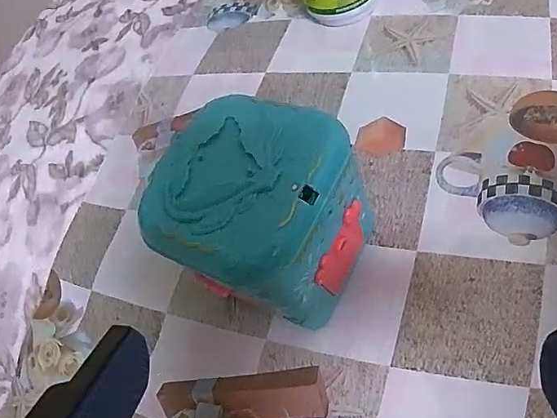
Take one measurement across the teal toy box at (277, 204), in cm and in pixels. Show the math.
Real size ≈ 10.6 cm
Endpoints: (161, 152), (365, 244)
Apparent size = √((365 − 161)² + (244 − 152)²) = 224 px
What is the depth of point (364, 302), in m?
0.25
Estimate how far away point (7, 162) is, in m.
0.41
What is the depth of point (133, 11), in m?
0.48
